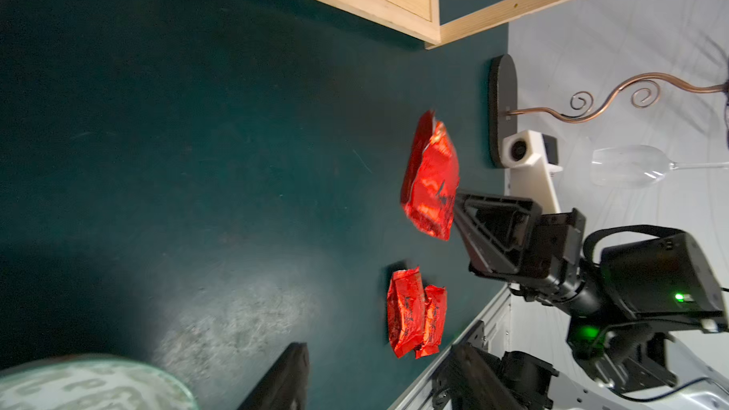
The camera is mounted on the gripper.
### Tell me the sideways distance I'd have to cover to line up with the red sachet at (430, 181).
right by 37 millimetres

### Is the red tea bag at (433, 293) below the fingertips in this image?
no

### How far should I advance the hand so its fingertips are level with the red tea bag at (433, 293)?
232 millimetres

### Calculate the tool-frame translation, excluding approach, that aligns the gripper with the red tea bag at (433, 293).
right by 77 millimetres / down by 188 millimetres

